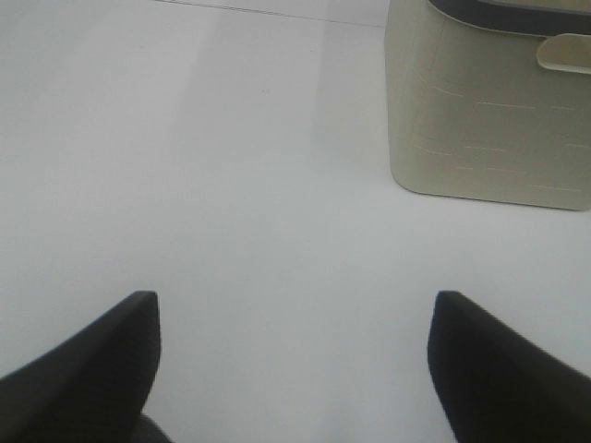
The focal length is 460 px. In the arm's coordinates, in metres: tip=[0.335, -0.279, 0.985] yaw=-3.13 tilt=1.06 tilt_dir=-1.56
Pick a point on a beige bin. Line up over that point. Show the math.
Beige bin: at (489, 102)
Going straight down, the gripper lands: below the picture
Gap right in the picture ≈ 0.162 m
Gap up in the picture ≈ 0.247 m
Picture right, in the arm's axes = (cos(yaw), sin(yaw)) = (cos(-3.13), sin(-3.13)) = (-1.000, -0.012)
Picture up, in the arm's axes = (-sin(yaw), cos(yaw)) = (0.012, -1.000)
Move = gap right × picture right + gap up × picture up = 0.162 × (-1.000, -0.012) + 0.247 × (0.012, -1.000) = (-0.159, -0.249) m
New position = tip + move = (0.335, -0.279) + (-0.159, -0.249) = (0.176, -0.528) m
Length of the move = √((-0.159)² + (-0.249)²) = 0.295 m
Already lined up (within 0.02 m)? 0.295 ≥ 0.02, so no
